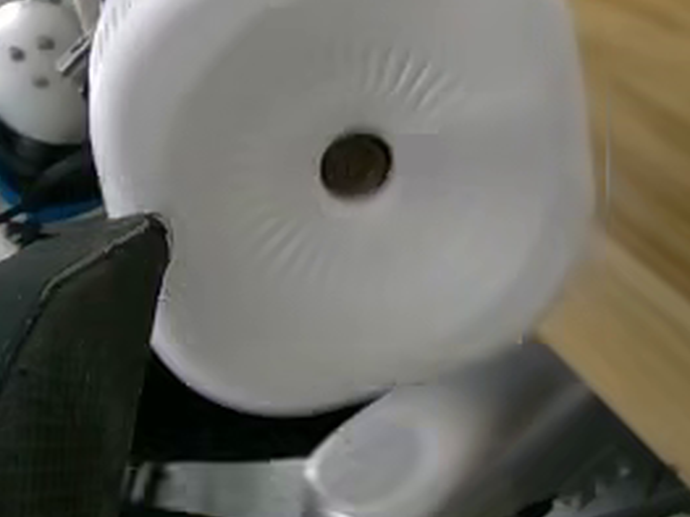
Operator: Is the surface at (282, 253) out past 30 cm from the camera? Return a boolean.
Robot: False
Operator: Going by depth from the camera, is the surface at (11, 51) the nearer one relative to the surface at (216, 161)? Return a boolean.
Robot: False
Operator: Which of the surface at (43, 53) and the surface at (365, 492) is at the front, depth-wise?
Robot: surface at (43, 53)
